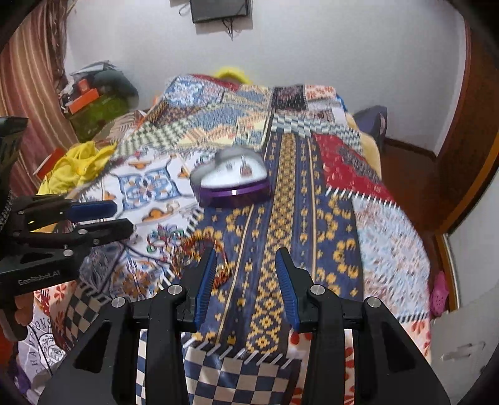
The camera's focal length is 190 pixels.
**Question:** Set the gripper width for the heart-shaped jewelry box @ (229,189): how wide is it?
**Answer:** approx. 0.093 m

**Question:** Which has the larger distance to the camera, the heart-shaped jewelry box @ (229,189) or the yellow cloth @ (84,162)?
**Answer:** the yellow cloth

